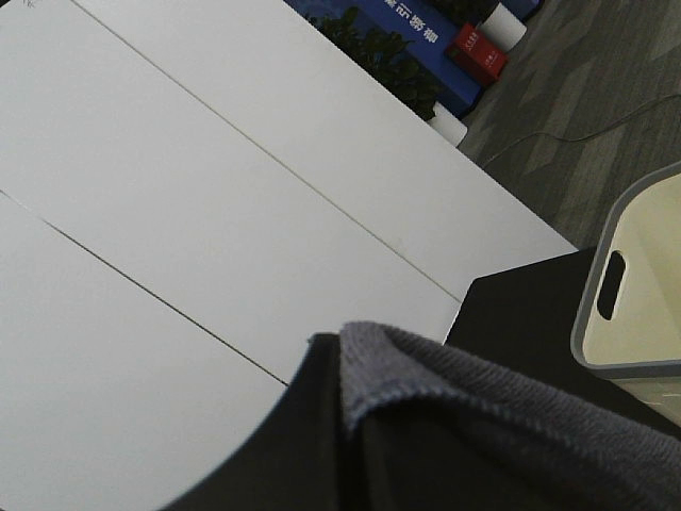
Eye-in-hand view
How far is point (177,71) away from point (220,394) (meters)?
0.699
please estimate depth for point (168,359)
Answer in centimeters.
95.2
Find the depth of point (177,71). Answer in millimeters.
1172
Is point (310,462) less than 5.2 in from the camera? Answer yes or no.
Yes
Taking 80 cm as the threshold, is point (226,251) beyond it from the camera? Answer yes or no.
Yes
